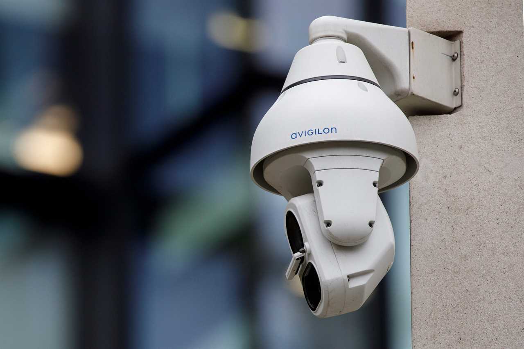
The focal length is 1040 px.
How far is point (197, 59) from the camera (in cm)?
191.8
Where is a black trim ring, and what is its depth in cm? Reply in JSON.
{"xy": [330, 77], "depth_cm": 139.5}
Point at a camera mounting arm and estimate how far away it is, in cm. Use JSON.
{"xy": [402, 61], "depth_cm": 164.1}
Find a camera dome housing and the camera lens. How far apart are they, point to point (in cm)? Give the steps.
Camera dome housing: pixel (332, 109), depth: about 132.7 cm
Camera lens: pixel (311, 287), depth: about 136.5 cm
Gap in the image plane: about 23.2 cm
Depth gap = 136.5 - 132.7 = 3.8 cm
Total distance = sqrt(gap in the image plane^2 + depth gap^2) = sqrt(23.2^2 + 3.8^2) = 23.5 cm
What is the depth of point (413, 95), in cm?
167.0
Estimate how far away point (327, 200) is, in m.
1.32
